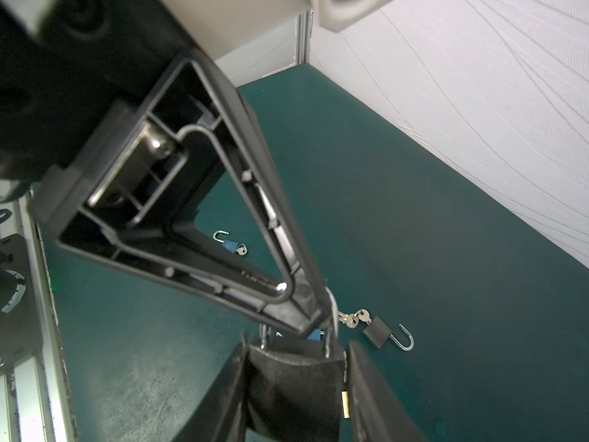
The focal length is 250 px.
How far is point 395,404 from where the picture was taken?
0.208ft

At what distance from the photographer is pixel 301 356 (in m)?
0.084

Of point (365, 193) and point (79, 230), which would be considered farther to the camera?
point (365, 193)

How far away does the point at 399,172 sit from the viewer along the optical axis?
1.710 feet

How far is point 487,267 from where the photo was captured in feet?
1.353

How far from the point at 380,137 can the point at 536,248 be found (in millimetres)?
354

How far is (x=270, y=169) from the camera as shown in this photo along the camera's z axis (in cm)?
7.6

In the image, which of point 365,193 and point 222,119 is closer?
point 222,119

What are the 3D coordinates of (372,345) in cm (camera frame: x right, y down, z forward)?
(10.8, 16.0, 34.4)

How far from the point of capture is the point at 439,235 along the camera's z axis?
1.454ft

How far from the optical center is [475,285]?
39.5 cm

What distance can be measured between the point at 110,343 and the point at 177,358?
9.2 centimetres

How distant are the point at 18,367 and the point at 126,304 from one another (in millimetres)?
124

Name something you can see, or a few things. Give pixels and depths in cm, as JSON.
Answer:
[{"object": "black padlock", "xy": [296, 382], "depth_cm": 8.2}]

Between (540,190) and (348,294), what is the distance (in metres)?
0.391

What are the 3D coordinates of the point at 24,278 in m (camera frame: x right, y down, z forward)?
(-0.390, 0.077, 0.370)

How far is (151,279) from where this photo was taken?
76 millimetres

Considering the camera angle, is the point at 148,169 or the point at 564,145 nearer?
the point at 148,169
